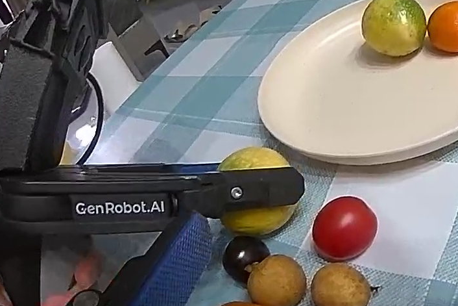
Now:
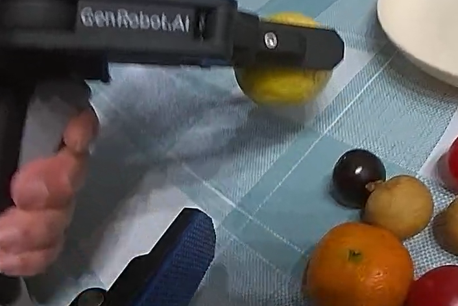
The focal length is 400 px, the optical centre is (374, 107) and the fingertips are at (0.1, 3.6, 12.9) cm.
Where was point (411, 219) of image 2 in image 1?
[281, 294]
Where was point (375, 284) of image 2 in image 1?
out of view
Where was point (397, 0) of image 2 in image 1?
[276, 86]
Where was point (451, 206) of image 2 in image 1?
[314, 278]
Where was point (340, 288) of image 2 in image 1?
out of view
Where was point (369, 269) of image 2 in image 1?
out of view
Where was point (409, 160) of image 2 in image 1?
[293, 237]
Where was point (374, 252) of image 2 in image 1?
out of view
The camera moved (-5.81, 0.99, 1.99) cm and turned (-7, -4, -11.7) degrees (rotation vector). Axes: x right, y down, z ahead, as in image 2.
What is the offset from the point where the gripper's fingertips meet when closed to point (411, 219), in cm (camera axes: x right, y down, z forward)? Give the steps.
In image 1: (281, 294)
Lens distortion: too large to triangulate
Estimated depth ≈ 15.4 cm
Right of the camera = (x - centre x) · depth / focal length = (411 - 374) · 15.4 / 400 = 1.4 cm
Down from the camera = (y - centre y) · depth / focal length = (219 - 107) · 15.4 / 400 = 4.3 cm
Offset = (right, down, depth) - fingertips = (1.4, 4.3, 15.4) - (0.1, 3.6, 12.9) = (1.3, 0.7, 2.5) cm
Would the fingertips close on that exact spot? no
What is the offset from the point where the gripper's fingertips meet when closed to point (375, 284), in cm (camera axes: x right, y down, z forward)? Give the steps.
In image 1: out of view, so can't triangulate
Estimated depth ≈ 12.6 cm
Right of the camera ≈ 0.0 cm
Down from the camera ≈ 6.0 cm
Offset = (right, down, depth) - fingertips = (0.0, 6.0, 12.6) - (0.1, 3.6, 12.9) = (-0.1, 2.4, -0.3) cm
Would the fingertips close on that exact spot? no
